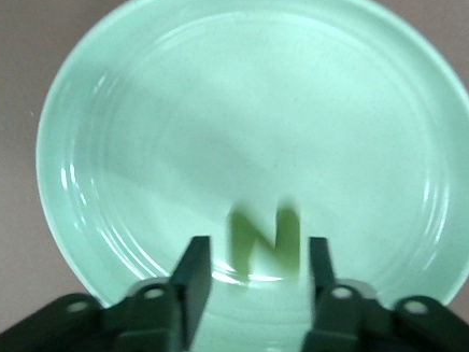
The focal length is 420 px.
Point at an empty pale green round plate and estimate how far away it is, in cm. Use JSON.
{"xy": [130, 102], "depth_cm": 18.9}
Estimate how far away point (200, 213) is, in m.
0.210
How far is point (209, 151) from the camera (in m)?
0.197
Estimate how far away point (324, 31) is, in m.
0.169
